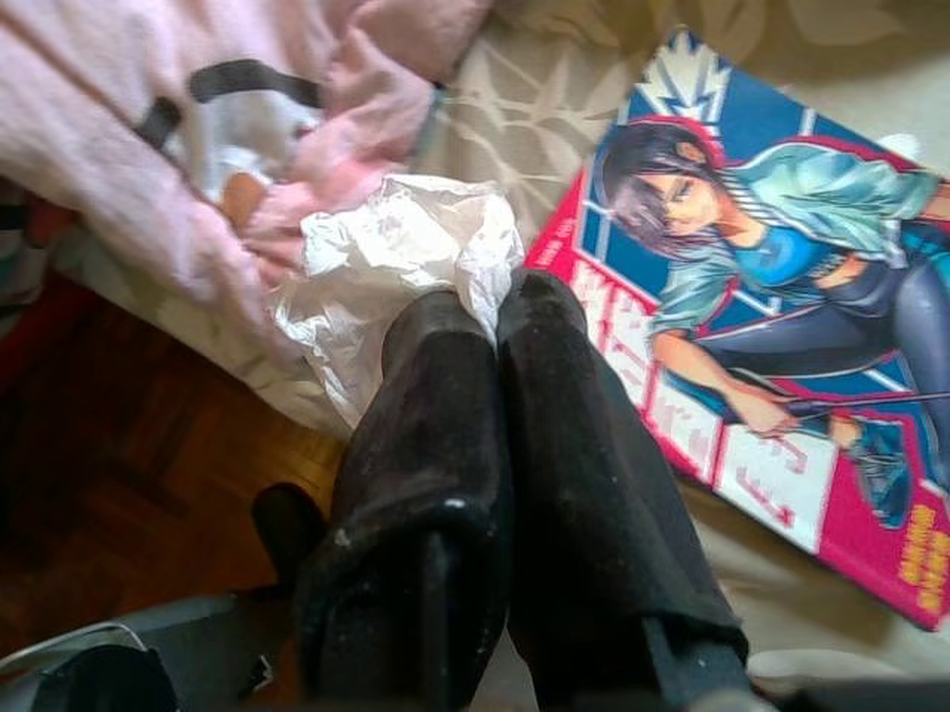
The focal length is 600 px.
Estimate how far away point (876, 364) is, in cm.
22.9
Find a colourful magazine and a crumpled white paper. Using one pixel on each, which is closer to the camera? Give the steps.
Colourful magazine: at (771, 341), depth: about 23.4 cm
Crumpled white paper: at (392, 244), depth: about 9.8 cm
Compare the depths: 9.8 < 23.4
Closer to the camera: crumpled white paper
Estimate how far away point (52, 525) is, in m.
0.85
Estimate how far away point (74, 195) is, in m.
0.22
